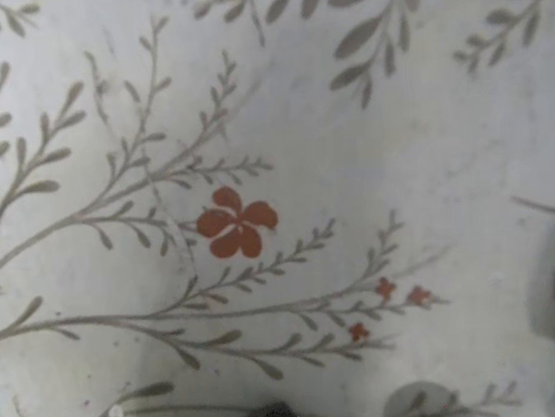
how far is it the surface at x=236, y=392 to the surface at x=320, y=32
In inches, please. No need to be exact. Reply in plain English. In the real scene, the surface at x=236, y=392 and the surface at x=320, y=32 are separated by 3 inches, point to point.
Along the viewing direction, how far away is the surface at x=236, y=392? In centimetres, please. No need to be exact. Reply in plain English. The distance from the camera to the surface at x=236, y=392 is 9 centimetres.
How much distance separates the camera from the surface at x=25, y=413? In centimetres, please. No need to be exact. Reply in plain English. Along the camera's viewing axis, the surface at x=25, y=413 is 9 centimetres out.
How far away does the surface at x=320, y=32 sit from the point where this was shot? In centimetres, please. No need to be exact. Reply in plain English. The distance from the camera to the surface at x=320, y=32 is 7 centimetres.
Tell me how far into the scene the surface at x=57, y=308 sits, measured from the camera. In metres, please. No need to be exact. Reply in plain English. From the lens, the surface at x=57, y=308 is about 0.08 metres away.
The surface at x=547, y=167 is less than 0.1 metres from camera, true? Yes
